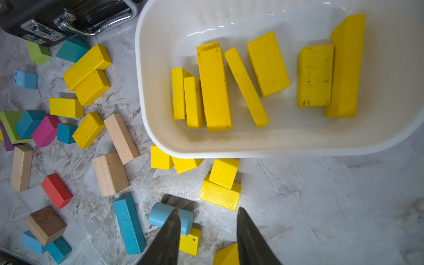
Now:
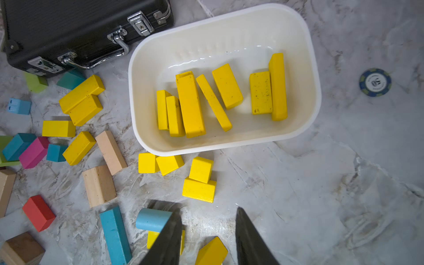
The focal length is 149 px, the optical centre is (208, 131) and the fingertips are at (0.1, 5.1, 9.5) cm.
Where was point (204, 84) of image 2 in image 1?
[235, 62]
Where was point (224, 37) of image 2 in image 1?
out of view
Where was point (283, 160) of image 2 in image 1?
[331, 170]
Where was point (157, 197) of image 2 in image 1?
[171, 192]
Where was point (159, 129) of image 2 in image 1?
[175, 118]
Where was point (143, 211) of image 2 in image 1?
[156, 206]
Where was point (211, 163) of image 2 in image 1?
[236, 165]
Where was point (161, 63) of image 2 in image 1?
[178, 29]
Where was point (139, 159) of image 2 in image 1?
[152, 151]
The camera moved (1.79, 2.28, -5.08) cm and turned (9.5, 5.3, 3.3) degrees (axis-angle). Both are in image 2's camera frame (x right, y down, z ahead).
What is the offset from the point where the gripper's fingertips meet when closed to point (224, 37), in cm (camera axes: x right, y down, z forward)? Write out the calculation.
In image 1: out of view, so can't triangulate
Depth by eye ≈ 22.6 cm
Right of the camera ≈ 2.4 cm
Down from the camera ≈ -13.3 cm
Offset = (right, down, depth) − fingertips = (2.4, -13.3, 22.6) − (0.1, 5.1, 9.5) = (2.3, -18.4, 13.1) cm
Between the fingers? no
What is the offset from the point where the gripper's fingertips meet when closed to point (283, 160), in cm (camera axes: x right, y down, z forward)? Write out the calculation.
In image 1: (331, 170)
Lens distortion: small
Corrected for the turn = (331, 170) rotated by (-9.5, -5.3, -3.3) degrees = (318, 187)
Shift in x = 318 − 283 = 35 px
Pixels from centre = 318 − 208 = 110 px
Depth = (focal length × move right − pixels from centre × move ahead) ÷ shift = (149 × 1.79 − 110 × (-5.08)) ÷ 35 = (266.71 − (-558.8)) ÷ 35 = 825.51 ÷ 35 = 23.6 cm
Right of the camera ≈ 11.8 cm
Down from the camera ≈ 4.3 cm
Offset = (right, down, depth) − fingertips = (11.8, 4.3, 23.6) − (0.1, 5.1, 9.5) = (11.7, -0.8, 14.1) cm
Between the fingers? no
